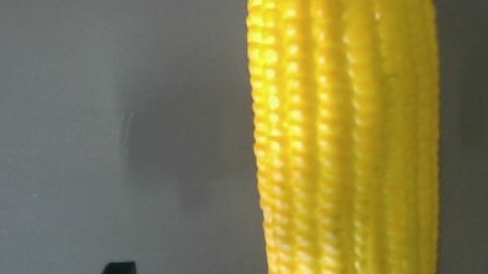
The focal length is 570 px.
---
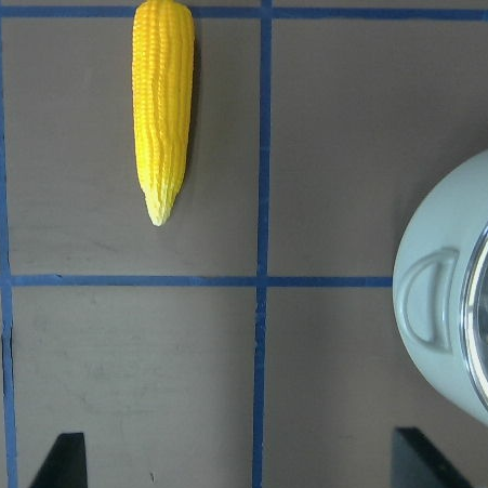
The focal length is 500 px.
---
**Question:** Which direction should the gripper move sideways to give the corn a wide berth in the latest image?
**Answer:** right

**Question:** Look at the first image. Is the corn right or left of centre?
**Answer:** right

